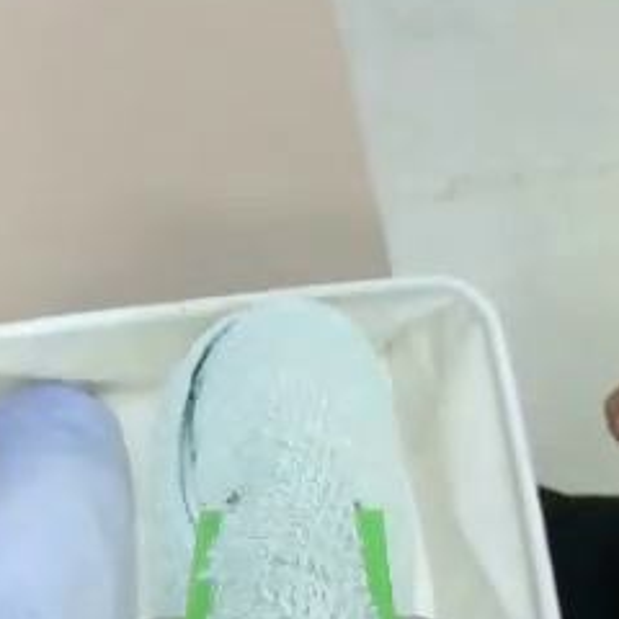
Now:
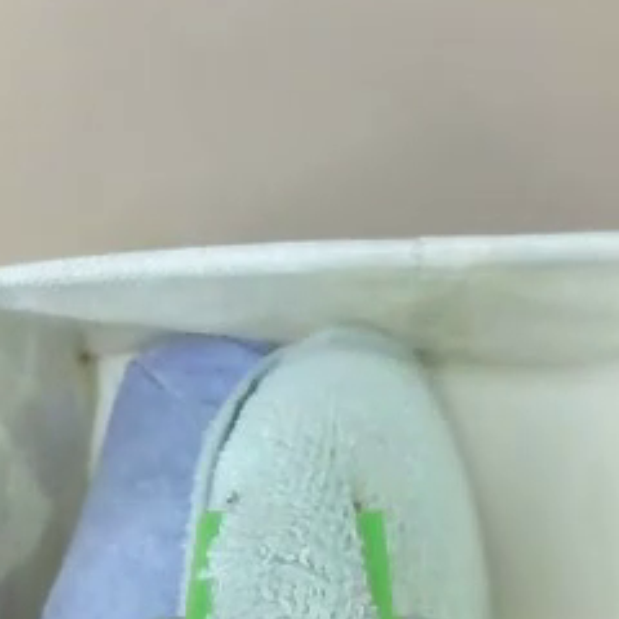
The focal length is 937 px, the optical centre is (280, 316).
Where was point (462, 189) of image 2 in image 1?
[205, 274]
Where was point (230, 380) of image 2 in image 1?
[64, 412]
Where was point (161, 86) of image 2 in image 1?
out of view
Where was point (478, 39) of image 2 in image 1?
[210, 169]
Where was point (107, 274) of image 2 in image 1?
[0, 340]
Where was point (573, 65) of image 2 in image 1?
[277, 181]
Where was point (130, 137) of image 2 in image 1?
out of view
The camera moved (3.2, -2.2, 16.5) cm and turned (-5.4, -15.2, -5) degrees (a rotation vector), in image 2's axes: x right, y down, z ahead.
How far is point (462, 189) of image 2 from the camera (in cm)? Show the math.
Same point in image 1: (205, 274)
Lens distortion: small
Corrected for the turn = (205, 274) rotated by (5.4, 15.2, 5) degrees = (464, 188)
Parallax in x = 464 - 462 = 2 px, too small to triangulate
Depth ~ 36.9 cm
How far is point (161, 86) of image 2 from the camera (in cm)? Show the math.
Same point in image 1: out of view, so can't triangulate
Depth ~ 38.9 cm
